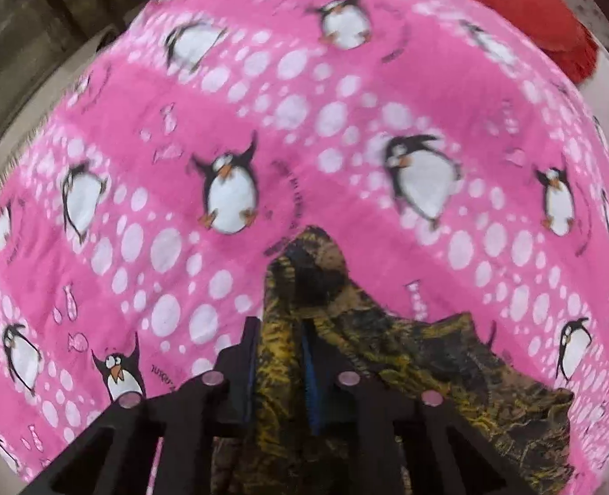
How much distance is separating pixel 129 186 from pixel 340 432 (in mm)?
170

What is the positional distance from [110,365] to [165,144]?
144 mm

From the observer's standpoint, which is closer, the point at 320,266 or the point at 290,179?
the point at 320,266

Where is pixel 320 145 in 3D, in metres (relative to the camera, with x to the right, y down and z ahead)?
(0.010, -0.058, 0.149)

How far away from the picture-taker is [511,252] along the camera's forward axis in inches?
5.47

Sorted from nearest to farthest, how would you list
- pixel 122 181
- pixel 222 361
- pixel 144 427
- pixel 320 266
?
pixel 144 427 < pixel 222 361 < pixel 320 266 < pixel 122 181

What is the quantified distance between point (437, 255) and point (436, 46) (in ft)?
0.440

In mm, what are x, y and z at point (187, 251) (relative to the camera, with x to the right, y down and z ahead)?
(-65, 2, 141)

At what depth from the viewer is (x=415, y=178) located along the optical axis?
0.147 metres

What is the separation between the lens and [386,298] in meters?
0.145

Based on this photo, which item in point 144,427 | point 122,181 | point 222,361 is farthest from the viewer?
point 122,181

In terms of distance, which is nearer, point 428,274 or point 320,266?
point 320,266

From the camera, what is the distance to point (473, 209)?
14.4 centimetres

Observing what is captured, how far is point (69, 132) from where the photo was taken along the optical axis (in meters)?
0.142

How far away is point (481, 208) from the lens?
0.469 ft

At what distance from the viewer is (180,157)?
14.6cm

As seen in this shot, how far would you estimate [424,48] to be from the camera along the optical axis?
127 millimetres

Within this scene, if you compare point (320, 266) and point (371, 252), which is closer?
point (320, 266)

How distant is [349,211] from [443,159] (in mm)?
68

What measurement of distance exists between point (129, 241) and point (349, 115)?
15.0 cm

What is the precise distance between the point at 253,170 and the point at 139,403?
0.127 metres

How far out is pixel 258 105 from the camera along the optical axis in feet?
0.487

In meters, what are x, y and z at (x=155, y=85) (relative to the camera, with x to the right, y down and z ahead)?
(-0.103, -0.118, 0.149)
